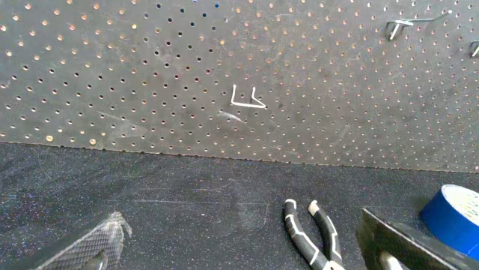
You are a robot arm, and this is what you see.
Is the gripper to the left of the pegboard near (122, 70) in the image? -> no
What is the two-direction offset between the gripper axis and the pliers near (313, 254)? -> You'd move 7.5cm right and 14.8cm down.
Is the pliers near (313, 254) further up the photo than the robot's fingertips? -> No.
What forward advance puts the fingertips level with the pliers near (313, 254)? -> 10.4cm along the approach axis.
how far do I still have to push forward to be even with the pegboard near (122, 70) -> Close to 21.9cm.
